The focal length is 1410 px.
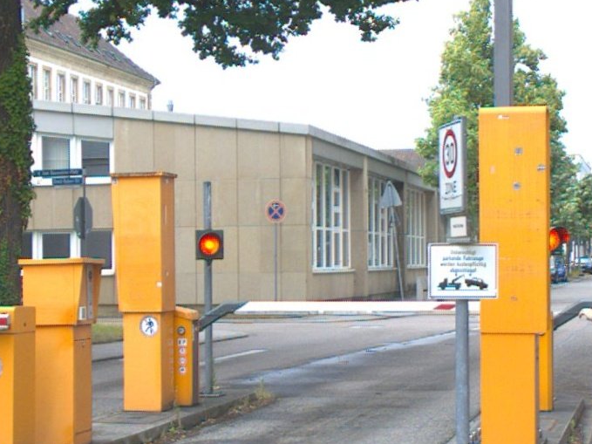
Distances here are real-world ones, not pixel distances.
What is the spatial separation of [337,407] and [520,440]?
5167 millimetres

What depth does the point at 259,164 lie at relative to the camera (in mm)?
39294

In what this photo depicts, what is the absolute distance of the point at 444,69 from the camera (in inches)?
2039

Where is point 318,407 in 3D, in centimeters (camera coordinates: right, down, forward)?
(23, 177, 1407)

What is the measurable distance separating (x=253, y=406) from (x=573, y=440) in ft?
12.9

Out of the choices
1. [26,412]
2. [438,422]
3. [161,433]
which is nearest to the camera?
[26,412]

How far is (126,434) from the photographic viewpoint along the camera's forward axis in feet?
36.2

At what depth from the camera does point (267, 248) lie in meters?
39.2

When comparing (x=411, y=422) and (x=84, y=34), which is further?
(x=84, y=34)

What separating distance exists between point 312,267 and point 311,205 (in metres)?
2.95

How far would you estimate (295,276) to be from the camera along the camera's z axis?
3896 centimetres

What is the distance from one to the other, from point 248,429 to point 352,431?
94 cm

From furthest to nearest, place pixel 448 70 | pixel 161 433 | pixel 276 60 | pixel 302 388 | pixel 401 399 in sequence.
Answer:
pixel 448 70 → pixel 276 60 → pixel 302 388 → pixel 401 399 → pixel 161 433

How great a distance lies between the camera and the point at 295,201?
38998mm

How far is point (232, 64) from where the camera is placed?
27.3 m

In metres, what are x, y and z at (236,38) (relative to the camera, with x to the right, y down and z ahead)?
(-1.11, -3.27, 26.54)

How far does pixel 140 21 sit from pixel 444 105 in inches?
878

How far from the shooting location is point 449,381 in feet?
53.5

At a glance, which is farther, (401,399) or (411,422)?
(401,399)

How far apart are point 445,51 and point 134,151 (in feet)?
52.2

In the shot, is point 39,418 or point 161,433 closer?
point 39,418

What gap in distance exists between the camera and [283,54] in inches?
1075

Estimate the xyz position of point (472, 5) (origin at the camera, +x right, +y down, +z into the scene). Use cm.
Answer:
(671, -782, 5333)
